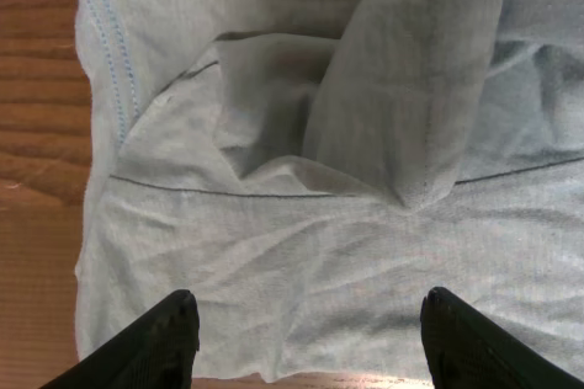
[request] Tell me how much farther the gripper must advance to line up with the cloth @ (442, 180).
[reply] 60 mm
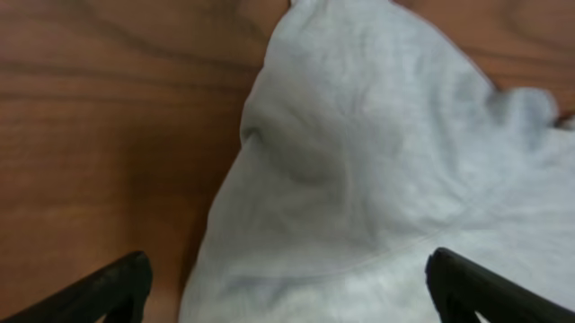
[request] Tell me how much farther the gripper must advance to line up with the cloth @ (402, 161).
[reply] 91 mm
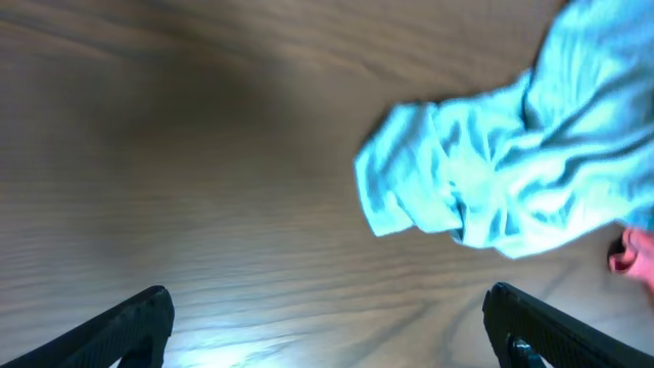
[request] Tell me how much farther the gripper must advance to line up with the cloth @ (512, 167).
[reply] 196 mm
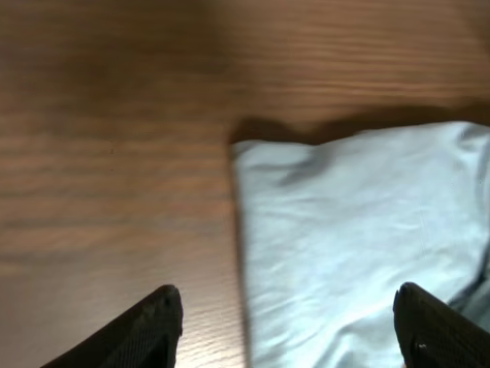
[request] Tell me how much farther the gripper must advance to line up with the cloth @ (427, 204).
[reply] 158 mm
